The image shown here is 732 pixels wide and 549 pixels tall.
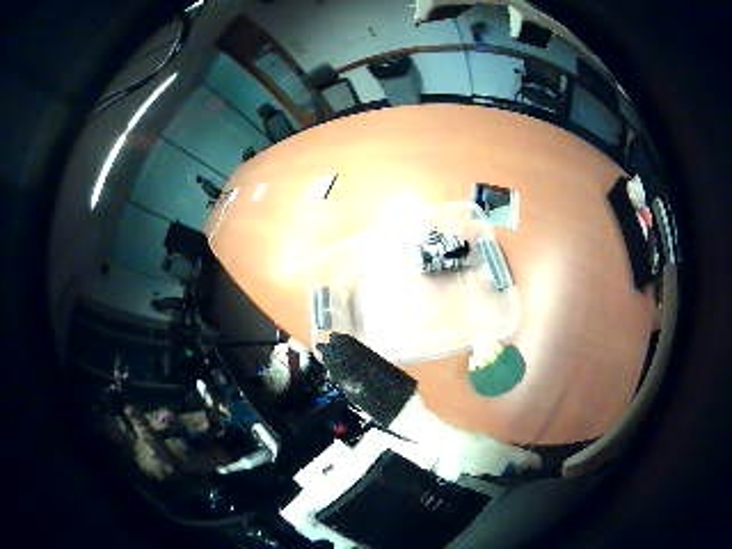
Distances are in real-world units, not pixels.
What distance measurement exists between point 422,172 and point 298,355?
4.384 ft

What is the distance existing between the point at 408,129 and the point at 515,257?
2.472 feet

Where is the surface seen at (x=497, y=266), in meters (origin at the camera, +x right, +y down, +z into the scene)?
(0.251, -0.007, 0.274)

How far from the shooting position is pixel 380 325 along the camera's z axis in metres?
0.482

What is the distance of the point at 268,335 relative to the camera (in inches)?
70.48

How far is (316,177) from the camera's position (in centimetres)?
87.0

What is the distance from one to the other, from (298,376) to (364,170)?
1.372 metres

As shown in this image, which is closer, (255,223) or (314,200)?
(314,200)

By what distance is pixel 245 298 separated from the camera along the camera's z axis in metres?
2.199

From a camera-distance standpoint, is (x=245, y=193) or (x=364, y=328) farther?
(x=245, y=193)

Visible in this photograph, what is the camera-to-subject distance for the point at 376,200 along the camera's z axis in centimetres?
64.2

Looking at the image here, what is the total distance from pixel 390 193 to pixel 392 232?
304 millimetres

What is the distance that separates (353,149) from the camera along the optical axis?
31.80 inches

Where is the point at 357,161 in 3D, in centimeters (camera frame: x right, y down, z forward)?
(-3.0, -53.3, 76.1)

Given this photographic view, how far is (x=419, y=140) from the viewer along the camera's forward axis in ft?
2.084

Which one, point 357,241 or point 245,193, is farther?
point 245,193

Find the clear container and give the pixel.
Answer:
[341,300]

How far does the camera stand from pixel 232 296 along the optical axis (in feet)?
7.959
